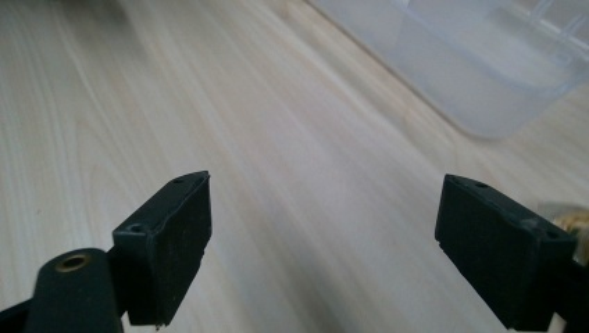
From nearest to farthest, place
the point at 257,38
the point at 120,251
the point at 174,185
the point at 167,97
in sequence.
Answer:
the point at 120,251 → the point at 174,185 → the point at 167,97 → the point at 257,38

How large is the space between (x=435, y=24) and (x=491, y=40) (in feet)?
0.138

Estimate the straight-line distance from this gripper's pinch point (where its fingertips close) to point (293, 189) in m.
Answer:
0.058

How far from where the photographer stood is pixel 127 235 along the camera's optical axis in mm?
61

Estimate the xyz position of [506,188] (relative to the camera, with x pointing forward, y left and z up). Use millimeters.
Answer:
(168, -119, -12)

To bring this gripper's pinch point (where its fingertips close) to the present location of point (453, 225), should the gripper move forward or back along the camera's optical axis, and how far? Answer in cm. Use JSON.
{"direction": "back", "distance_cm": 2.5}

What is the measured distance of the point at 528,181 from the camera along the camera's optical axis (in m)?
0.170

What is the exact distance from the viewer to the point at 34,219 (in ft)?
0.536

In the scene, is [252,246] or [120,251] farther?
[252,246]

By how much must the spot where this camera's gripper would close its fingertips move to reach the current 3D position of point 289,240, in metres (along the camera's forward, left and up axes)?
(0.043, 0.011, -0.032)

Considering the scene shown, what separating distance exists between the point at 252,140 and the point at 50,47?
18.5 centimetres

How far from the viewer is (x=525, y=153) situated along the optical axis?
7.03 inches

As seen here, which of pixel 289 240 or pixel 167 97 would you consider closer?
pixel 289 240

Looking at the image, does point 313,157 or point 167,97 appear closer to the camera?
point 313,157

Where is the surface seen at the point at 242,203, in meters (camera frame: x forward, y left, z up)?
(0.166, 0.028, -0.020)

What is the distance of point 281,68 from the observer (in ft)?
0.706

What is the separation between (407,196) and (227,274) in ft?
0.341

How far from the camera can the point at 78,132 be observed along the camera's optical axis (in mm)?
192

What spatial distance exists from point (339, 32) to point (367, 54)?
31mm

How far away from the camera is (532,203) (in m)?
0.163

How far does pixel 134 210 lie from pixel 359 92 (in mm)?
156

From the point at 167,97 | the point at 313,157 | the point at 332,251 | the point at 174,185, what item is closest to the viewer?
the point at 174,185

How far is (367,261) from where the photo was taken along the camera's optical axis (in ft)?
0.492

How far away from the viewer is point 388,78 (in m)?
0.209

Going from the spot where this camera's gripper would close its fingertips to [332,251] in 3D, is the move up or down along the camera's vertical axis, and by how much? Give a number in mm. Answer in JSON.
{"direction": "down", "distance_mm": 37}

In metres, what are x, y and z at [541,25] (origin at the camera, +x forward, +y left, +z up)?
(0.228, -0.188, 0.107)

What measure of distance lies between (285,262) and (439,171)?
0.102 m
